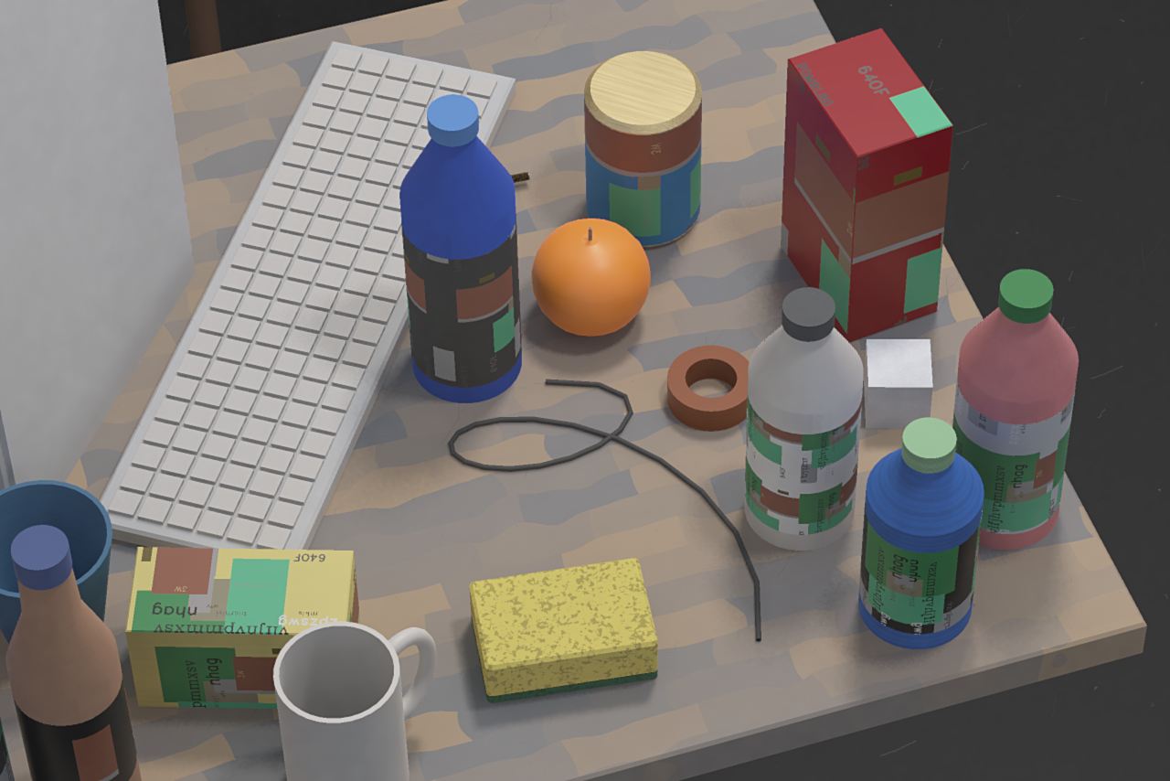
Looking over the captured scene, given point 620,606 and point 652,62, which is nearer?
point 620,606

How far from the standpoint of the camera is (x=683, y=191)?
7.630ft

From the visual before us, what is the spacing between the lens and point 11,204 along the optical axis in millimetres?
2049

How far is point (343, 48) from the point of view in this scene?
8.073ft

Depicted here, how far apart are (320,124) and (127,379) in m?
0.24

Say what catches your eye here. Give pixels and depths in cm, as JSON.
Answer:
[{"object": "keyboard", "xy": [293, 319], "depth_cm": 229.8}, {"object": "can", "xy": [643, 145], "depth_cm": 228.1}]

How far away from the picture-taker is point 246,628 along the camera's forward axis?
2067 mm

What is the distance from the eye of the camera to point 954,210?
11.797ft

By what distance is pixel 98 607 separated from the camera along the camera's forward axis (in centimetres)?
213.0

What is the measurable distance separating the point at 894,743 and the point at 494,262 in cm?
111.3

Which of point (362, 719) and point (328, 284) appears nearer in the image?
point (362, 719)

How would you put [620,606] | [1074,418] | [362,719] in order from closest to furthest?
[362,719]
[620,606]
[1074,418]

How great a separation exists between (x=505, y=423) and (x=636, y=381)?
0.09 m

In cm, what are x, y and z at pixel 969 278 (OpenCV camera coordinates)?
(37.1, -10.8, 353.6)

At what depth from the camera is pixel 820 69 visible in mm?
2221

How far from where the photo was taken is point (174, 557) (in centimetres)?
210.1

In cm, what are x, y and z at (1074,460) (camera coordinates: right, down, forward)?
(45.2, 6.5, 338.5)

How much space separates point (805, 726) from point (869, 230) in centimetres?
31.5
